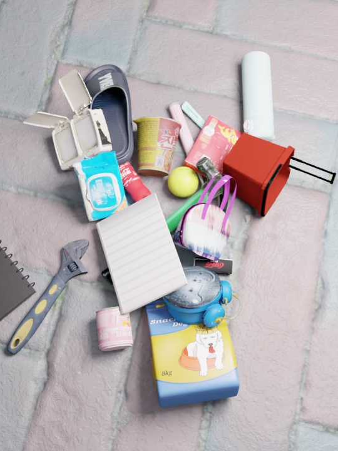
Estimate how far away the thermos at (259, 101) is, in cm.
127.4
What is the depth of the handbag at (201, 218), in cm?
115.5
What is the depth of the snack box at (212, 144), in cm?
124.7
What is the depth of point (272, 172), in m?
1.116
